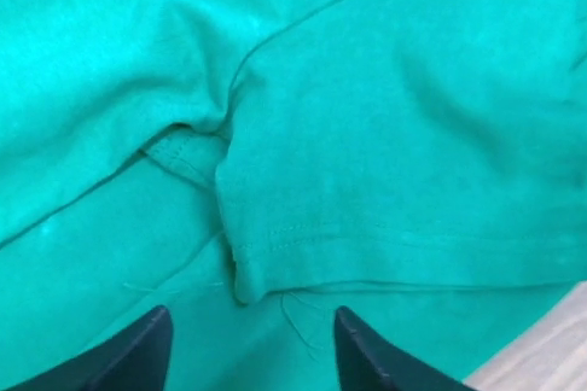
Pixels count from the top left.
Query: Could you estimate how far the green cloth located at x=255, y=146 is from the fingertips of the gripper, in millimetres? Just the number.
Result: 69
